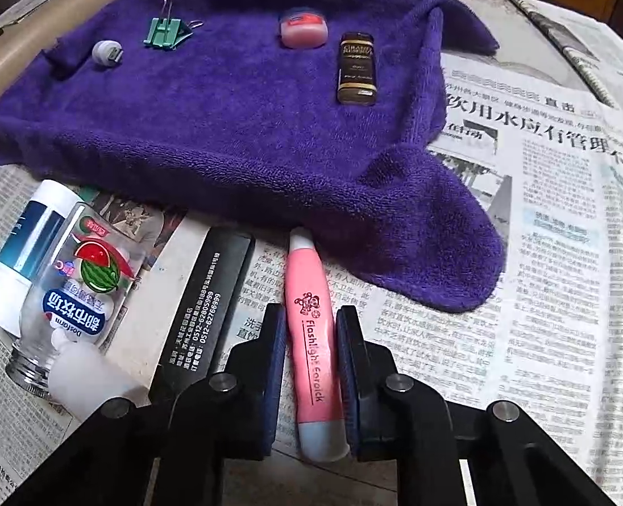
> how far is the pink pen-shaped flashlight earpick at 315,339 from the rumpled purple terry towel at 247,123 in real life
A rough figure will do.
They're about 5 in apart.
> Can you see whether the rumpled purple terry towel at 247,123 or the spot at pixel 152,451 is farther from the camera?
It would be the rumpled purple terry towel at 247,123.
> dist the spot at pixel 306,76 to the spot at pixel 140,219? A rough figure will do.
roughly 5 in
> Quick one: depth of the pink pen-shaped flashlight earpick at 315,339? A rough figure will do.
The pink pen-shaped flashlight earpick at 315,339 sits about 5 in away.
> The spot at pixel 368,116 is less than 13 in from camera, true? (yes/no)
Yes.
